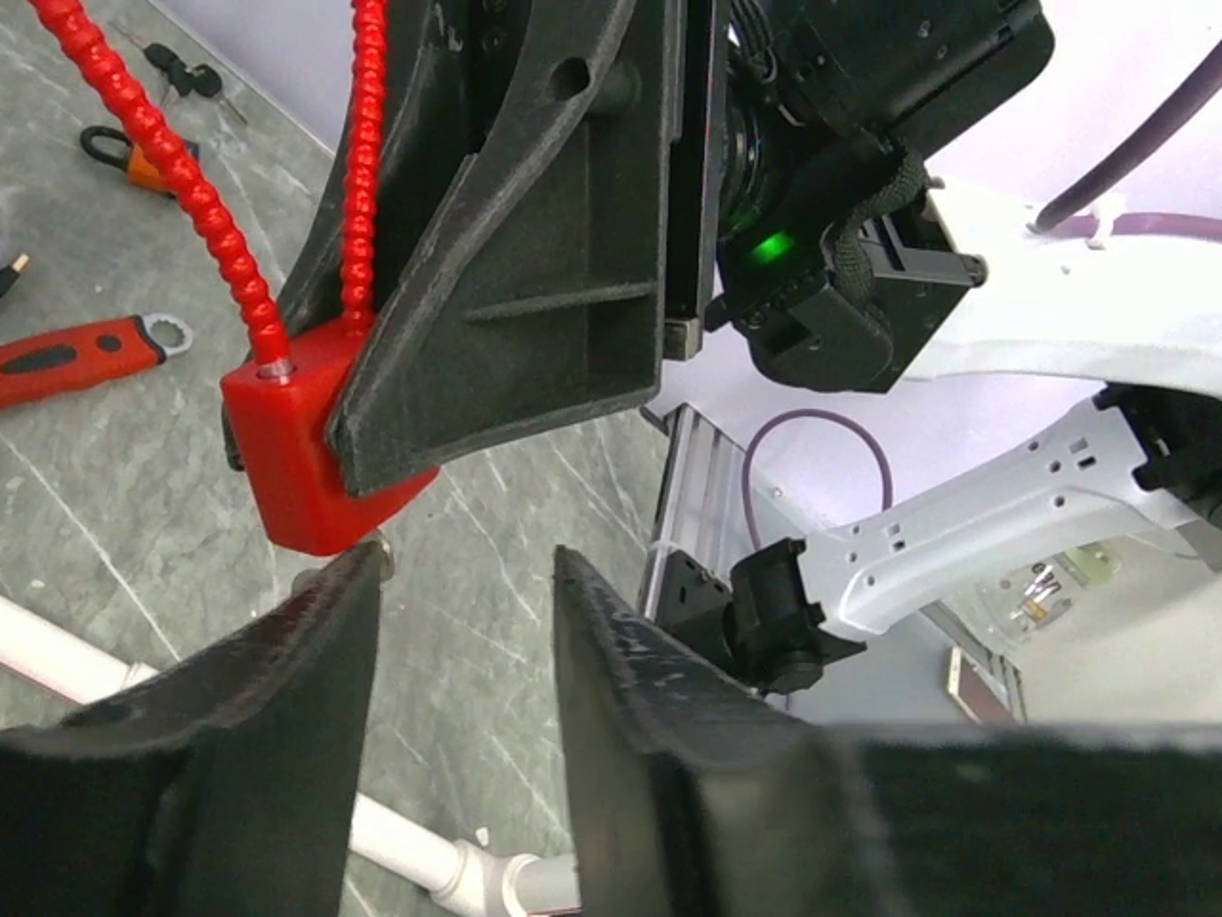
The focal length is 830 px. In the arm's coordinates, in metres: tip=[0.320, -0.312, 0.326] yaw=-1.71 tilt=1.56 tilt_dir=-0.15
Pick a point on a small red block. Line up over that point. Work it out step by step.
Small red block: at (319, 520)
Where the gripper would land: (86, 872)
Error right in the image ≈ -0.030 m (measured parallel to the ground, though from here the point appears right of the landing spot)
Error up in the image ≈ -0.005 m (measured parallel to the ground, though from here the point appears above the landing spot)
Image right, in the arm's axes = (cos(yaw), sin(yaw)) = (cos(-1.71), sin(-1.71)) = (-0.139, -0.990)
Image up, in the arm's axes = (-sin(yaw), cos(yaw)) = (0.990, -0.139)
Move = error right × image right + error up × image up = -0.030 × (-0.139, -0.990) + (-0.005) × (0.990, -0.139) = (-0.001, 0.030) m
New position = tip + move = (0.320, -0.312) + (-0.001, 0.030) = (0.319, -0.282) m
Distance to move = √((-0.001)² + 0.030²) = 0.030 m
Lined up already (within 0.02 m)? 0.030 ≥ 0.02, so no
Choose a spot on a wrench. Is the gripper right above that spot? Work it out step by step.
Wrench: at (48, 363)
Where the gripper would land: (86, 872)
Error right in the image ≈ -0.095 m
Error up in the image ≈ 0.229 m
Image right, in the arm's axes = (cos(yaw), sin(yaw)) = (cos(-1.71), sin(-1.71)) = (-0.139, -0.990)
Image up, in the arm's axes = (-sin(yaw), cos(yaw)) = (0.990, -0.139)
Move = error right × image right + error up × image up = -0.095 × (-0.139, -0.990) + 0.229 × (0.990, -0.139) = (0.240, 0.062) m
New position = tip + move = (0.320, -0.312) + (0.240, 0.062) = (0.560, -0.250) m
Distance to move = √(0.240² + 0.062²) = 0.248 m
Lined up (within 0.02 m)? 0.248 ≥ 0.02, so no
